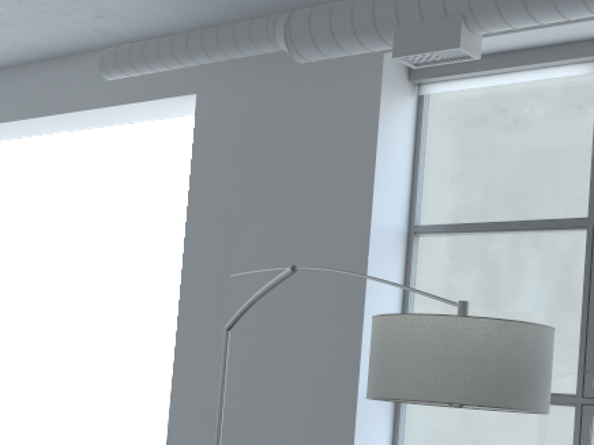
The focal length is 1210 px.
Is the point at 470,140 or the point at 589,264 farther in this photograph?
the point at 470,140

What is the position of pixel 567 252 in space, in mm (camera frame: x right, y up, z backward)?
(3742, -443, -17553)

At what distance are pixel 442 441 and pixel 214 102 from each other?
10.4 metres

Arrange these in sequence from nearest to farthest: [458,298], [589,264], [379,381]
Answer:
[379,381] → [589,264] → [458,298]

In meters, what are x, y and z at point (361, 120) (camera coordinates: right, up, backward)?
(0.30, 0.48, -5.86)

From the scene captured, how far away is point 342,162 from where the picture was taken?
588 centimetres

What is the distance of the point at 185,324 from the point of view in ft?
20.7

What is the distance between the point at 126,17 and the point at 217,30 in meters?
1.03

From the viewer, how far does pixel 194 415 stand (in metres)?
6.16

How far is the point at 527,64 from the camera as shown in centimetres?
565

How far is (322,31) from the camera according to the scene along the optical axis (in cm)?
518

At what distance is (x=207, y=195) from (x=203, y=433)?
4.09ft

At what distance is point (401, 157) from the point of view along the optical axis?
19.5 ft

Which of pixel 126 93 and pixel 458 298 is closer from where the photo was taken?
pixel 126 93

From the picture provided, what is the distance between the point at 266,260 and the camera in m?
6.05

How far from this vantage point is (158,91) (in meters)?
6.71

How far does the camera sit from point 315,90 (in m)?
6.06

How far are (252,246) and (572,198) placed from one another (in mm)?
12802

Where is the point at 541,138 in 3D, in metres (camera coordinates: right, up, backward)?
(3.55, 1.21, -18.53)

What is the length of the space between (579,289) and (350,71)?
12.8 meters

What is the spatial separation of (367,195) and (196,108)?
4.07ft

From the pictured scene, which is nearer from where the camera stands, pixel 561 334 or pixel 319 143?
pixel 319 143

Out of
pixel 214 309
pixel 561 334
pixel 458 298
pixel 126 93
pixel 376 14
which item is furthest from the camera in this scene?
pixel 561 334
